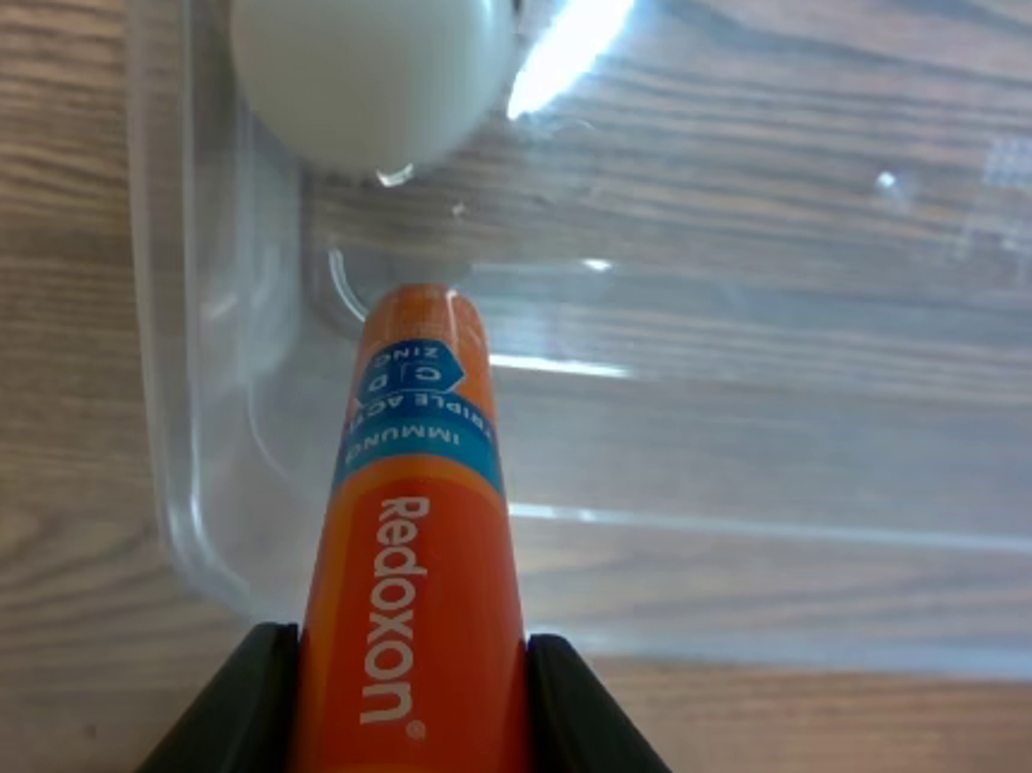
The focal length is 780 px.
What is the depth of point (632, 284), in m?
0.210
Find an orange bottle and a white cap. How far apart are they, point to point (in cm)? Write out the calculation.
Orange bottle: pixel (411, 745), depth ≈ 6.9 cm
White cap: pixel (373, 37), depth ≈ 7.9 cm
Difference in the image plane ≈ 6.8 cm
Depth difference = 7.9 - 6.9 = 1.0 cm
Distance = √(difference in the image plane² + depth difference²) = √(6.8² + 1.0²) = 6.9 cm
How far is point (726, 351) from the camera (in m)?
0.218
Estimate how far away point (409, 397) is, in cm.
11.8
